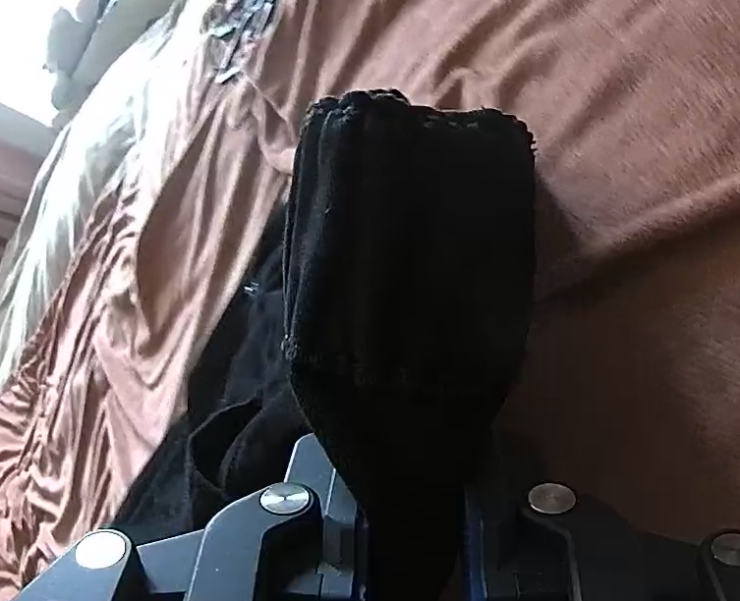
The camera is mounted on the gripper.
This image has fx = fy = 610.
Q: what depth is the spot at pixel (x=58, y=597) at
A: Roughly 0.2 ft from the viewpoint.
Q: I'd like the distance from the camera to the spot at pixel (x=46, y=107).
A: It's about 4.9 ft away.
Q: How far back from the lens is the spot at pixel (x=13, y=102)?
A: 4.7 ft from the camera.
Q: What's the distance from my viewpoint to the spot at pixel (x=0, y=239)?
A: That's 5.2 ft.
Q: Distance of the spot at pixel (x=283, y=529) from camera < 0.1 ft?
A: no
